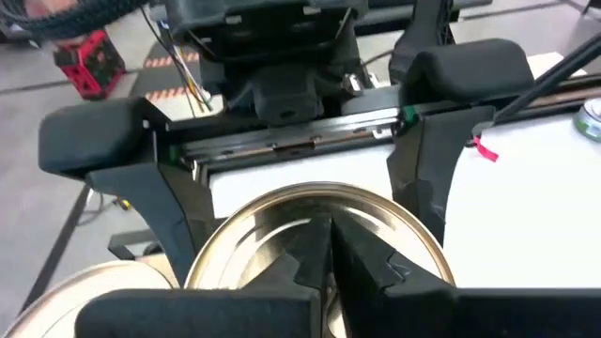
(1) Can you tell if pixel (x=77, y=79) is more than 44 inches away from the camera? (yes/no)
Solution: yes
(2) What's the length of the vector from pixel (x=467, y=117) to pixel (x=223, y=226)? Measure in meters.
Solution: 0.092 meters
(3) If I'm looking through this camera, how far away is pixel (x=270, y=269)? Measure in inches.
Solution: 2.6 inches
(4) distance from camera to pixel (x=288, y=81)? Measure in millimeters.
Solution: 106 millimeters
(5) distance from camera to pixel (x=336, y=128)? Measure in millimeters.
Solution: 119 millimeters
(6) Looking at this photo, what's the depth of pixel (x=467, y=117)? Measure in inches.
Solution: 4.0 inches
